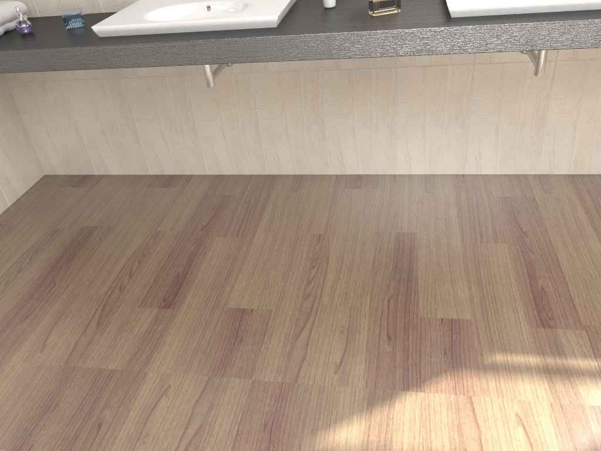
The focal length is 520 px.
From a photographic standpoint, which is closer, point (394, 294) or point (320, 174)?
point (394, 294)

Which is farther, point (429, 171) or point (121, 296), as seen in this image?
point (429, 171)

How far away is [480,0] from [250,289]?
1.20 meters

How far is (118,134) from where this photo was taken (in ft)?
8.27

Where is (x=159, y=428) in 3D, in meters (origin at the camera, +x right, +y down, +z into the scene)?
(-0.38, 0.55, 1.41)

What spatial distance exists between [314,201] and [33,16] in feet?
4.76

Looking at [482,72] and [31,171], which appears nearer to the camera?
[482,72]

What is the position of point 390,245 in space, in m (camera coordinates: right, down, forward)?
(0.34, 0.07, 1.97)

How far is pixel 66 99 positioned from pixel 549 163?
2215 mm

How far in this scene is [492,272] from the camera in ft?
5.88

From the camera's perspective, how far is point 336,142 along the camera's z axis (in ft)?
7.74

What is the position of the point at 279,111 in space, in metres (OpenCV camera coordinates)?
(-0.10, -0.51, 2.31)

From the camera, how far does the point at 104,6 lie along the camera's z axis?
7.12ft

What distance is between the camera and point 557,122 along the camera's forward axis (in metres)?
2.14

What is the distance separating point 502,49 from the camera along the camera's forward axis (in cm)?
154

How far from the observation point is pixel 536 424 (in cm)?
131

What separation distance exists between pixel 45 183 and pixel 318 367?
1.88m

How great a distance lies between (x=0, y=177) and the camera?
8.01 ft

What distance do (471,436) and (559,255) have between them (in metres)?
0.83

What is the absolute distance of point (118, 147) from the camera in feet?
8.42

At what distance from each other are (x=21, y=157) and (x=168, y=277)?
1.21 m

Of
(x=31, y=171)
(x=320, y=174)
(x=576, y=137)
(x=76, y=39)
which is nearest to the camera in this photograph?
(x=76, y=39)

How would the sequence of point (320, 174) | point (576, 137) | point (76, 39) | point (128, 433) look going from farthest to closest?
point (320, 174) → point (576, 137) → point (76, 39) → point (128, 433)
